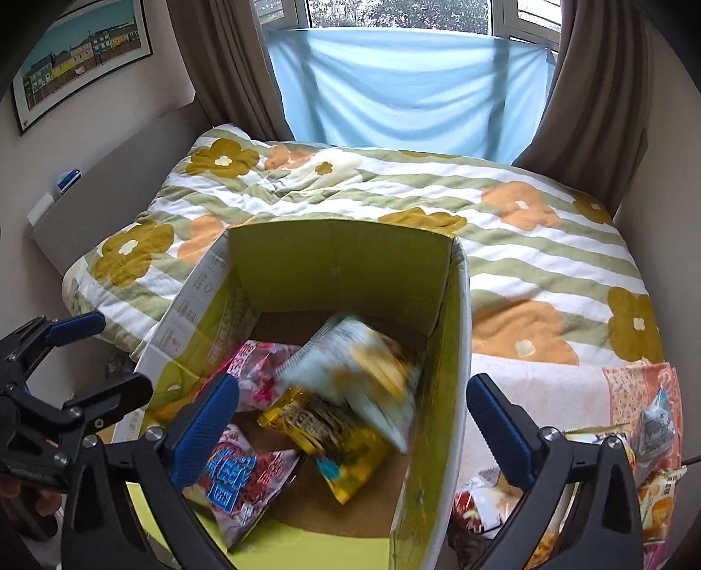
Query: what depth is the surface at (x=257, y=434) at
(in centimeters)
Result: 23.9 cm
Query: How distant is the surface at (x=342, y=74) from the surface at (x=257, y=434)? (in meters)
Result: 1.369 m
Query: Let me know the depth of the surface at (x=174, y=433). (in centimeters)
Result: 6.7 cm
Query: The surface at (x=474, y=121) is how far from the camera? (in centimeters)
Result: 95.4 cm
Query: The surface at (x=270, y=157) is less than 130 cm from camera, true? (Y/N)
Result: Y
